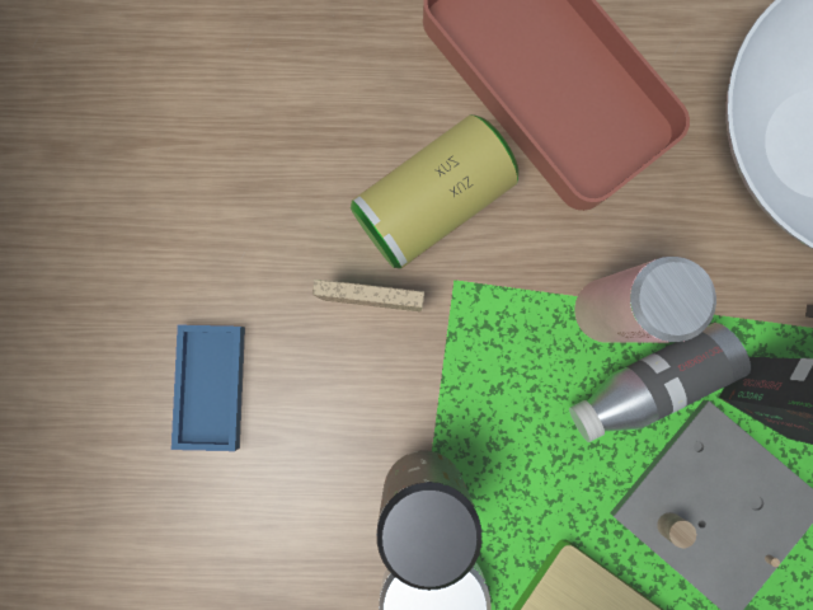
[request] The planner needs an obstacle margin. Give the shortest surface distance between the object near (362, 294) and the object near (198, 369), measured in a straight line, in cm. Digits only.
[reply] 6.9
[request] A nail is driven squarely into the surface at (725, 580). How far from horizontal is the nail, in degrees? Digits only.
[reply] 90
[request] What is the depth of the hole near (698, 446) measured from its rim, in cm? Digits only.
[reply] 0.4
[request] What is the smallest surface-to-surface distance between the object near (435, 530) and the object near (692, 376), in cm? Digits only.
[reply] 10.0
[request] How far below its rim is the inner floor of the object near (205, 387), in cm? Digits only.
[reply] 0.9
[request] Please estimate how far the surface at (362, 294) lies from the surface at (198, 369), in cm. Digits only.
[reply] 16.0
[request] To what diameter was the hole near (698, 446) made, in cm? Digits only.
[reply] 0.8
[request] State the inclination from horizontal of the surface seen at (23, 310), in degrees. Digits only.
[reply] 0
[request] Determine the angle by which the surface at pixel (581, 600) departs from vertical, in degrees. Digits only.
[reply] 90
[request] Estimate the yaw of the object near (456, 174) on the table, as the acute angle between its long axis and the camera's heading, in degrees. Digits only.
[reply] 54
